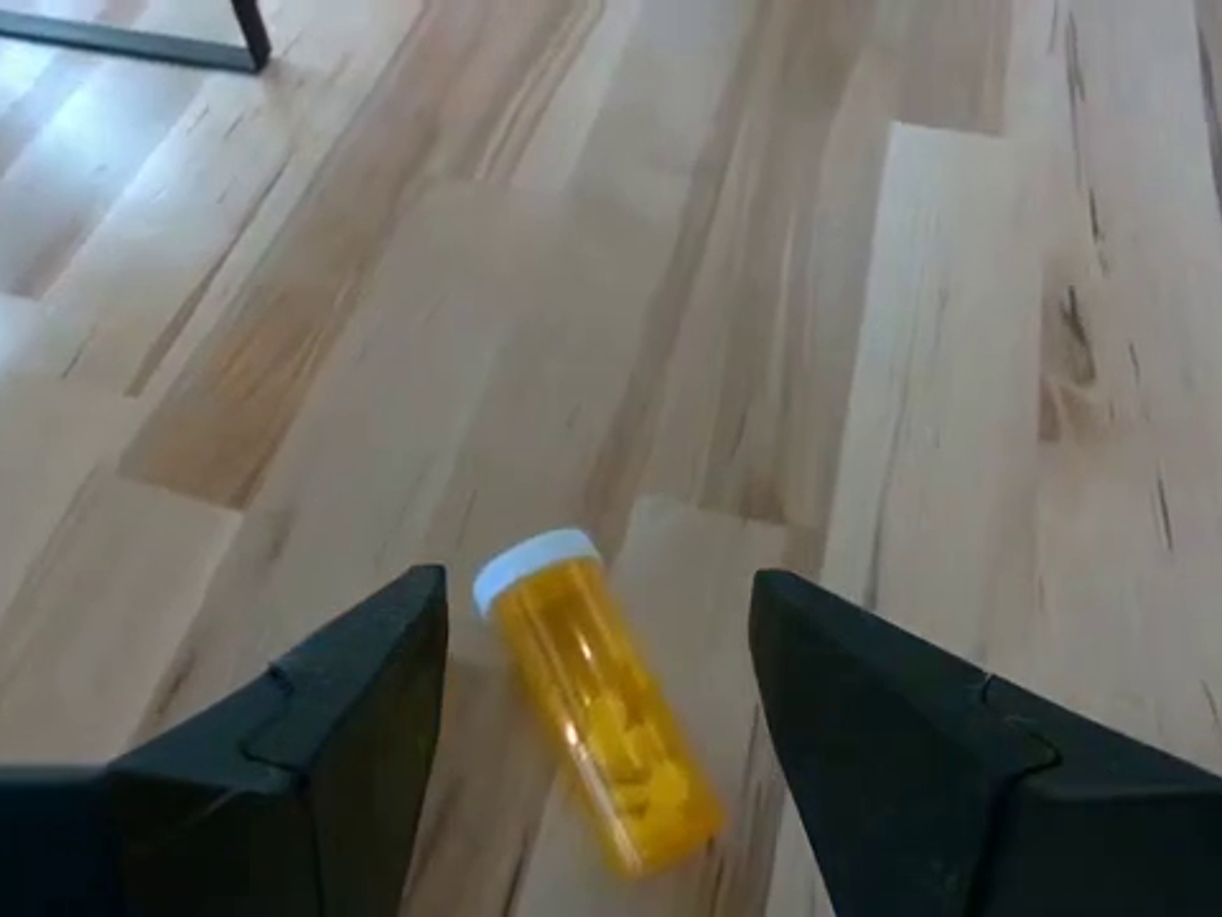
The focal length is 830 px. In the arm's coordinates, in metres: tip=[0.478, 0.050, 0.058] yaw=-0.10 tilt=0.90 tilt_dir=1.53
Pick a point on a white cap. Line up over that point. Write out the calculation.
White cap: at (561, 546)
Going straight down, the gripper lands at: (615, 714)
Gap right in the image ~ -0.009 m
Gap up in the image ~ 0.030 m
Image right, in the arm's axes = (cos(yaw), sin(yaw)) = (cos(-0.10), sin(-0.10)) = (0.995, -0.100)
Image up, in the arm's axes = (-sin(yaw), cos(yaw)) = (0.100, 0.995)
Move = gap right * image right + gap up * image up = -0.009 * (0.995, -0.100) + 0.030 * (0.100, 0.995) = (-0.006, 0.031) m
Goal = tip + move = (0.478, 0.050) + (-0.006, 0.031) = (0.472, 0.081) m
Length of the move = sqrt((-0.006)**2 + 0.031**2) = 0.032 m
Lined up already (within 0.02 m)? 0.032 >= 0.02, so no
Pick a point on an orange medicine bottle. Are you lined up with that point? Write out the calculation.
Orange medicine bottle: at (543, 597)
Going straight down, the gripper lands at: (615, 714)
Gap right in the image ~ -0.013 m
Gap up in the image ~ 0.021 m
Image right, in the arm's axes = (cos(yaw), sin(yaw)) = (cos(-0.10), sin(-0.10)) = (0.995, -0.100)
Image up, in the arm's axes = (-sin(yaw), cos(yaw)) = (0.100, 0.995)
Move = gap right * image right + gap up * image up = -0.013 * (0.995, -0.100) + 0.021 * (0.100, 0.995) = (-0.011, 0.022) m
Goal = tip + move = (0.478, 0.050) + (-0.011, 0.022) = (0.467, 0.072) m
Length of the move = sqrt((-0.011)**2 + 0.022**2) = 0.025 m
Lined up (within 0.02 m)? 0.025 >= 0.02, so no
